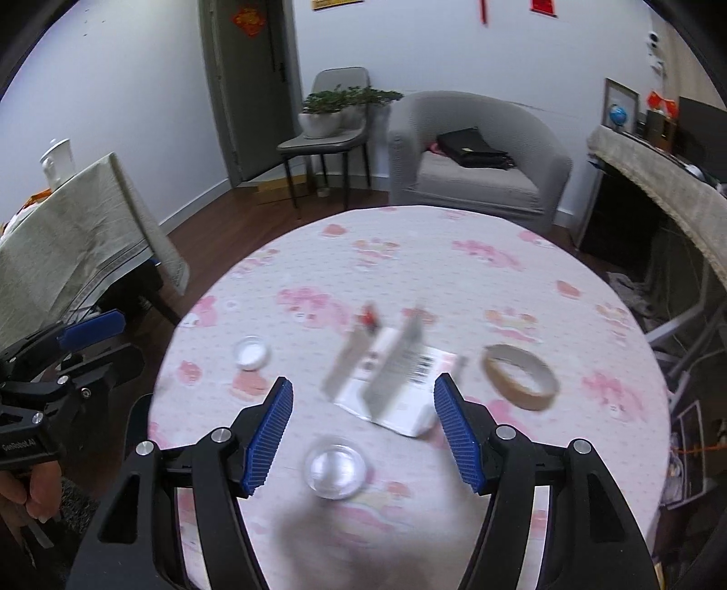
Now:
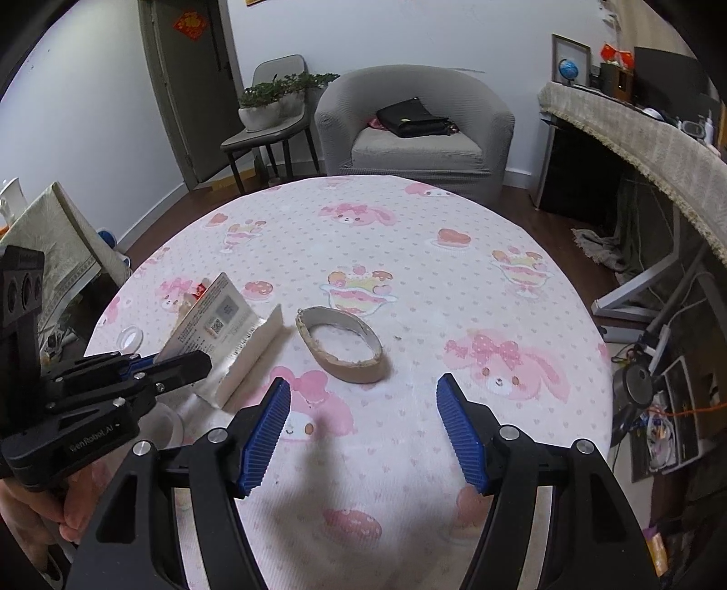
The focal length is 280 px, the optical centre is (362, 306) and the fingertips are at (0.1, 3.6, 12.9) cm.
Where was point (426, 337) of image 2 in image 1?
[569, 374]
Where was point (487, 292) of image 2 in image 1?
[598, 340]
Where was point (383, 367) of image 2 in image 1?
[552, 398]
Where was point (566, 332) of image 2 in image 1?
[646, 375]
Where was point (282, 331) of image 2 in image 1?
[459, 363]
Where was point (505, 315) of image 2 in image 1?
[610, 359]
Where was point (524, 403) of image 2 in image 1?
[626, 424]
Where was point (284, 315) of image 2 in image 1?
[458, 347]
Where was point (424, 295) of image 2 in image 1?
[561, 339]
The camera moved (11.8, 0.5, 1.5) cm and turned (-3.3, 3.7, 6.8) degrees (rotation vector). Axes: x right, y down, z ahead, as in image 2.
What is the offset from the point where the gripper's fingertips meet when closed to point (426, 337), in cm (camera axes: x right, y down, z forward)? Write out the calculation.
In image 1: (569, 374)
Lens distortion: too large to triangulate
Depth by eye ≈ 17.2 cm
Right of the camera = (x - centre x) * depth / focal length = (426 - 362) * 17.2 / 280 = 3.9 cm
Down from the camera = (y - centre y) * depth / focal length = (337 - 306) * 17.2 / 280 = 1.9 cm
From the fingertips = (right, down, depth) - fingertips = (3.9, 1.9, 17.2) - (0.1, 3.6, 12.9) = (3.8, -1.7, 4.3) cm
Between the fingers? no
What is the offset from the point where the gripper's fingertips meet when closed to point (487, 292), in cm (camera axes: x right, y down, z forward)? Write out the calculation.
In image 1: (598, 340)
Lens distortion: too large to triangulate
Depth by eye ≈ 19.1 cm
Right of the camera ≈ 9.1 cm
Down from the camera ≈ -1.1 cm
From the fingertips = (right, down, depth) - fingertips = (9.1, -1.1, 19.1) - (0.1, 3.6, 12.9) = (9.0, -4.7, 6.2) cm
Between the fingers? no
